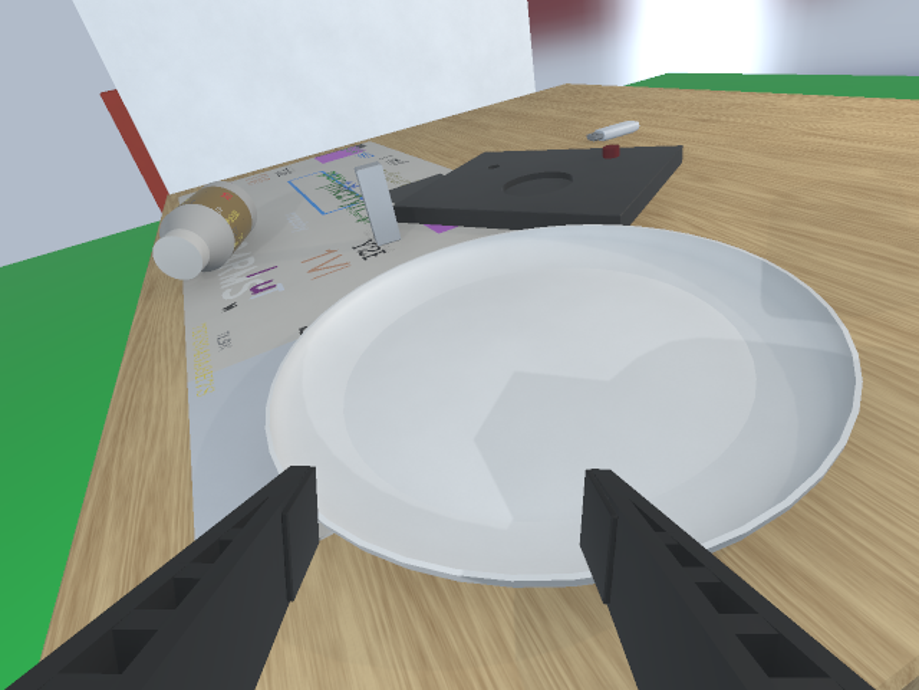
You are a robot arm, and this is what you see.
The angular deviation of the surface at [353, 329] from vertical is 72°.
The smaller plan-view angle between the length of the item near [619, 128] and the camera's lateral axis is 21°.
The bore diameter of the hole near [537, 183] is 5.0 cm.
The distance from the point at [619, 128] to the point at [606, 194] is 19.0 cm.
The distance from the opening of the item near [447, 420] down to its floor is 1.3 cm.
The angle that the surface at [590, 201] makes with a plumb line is 90°.
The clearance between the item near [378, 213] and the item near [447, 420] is 7.2 cm.
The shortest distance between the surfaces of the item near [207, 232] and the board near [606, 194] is 11.1 cm.
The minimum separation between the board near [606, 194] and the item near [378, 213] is 2.0 cm.
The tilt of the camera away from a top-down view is 57°.
